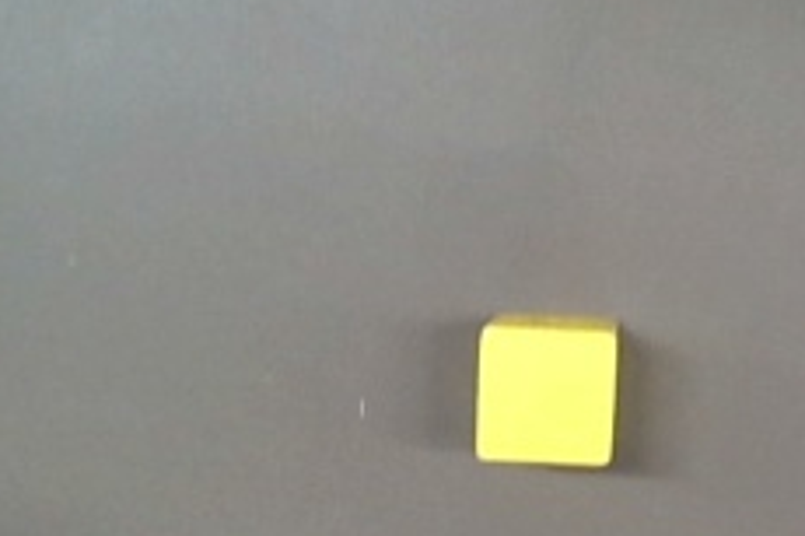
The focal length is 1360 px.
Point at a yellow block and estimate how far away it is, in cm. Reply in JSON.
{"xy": [540, 369], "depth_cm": 48.9}
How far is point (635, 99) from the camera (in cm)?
52.2
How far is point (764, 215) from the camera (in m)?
0.527
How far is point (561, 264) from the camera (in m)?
0.533
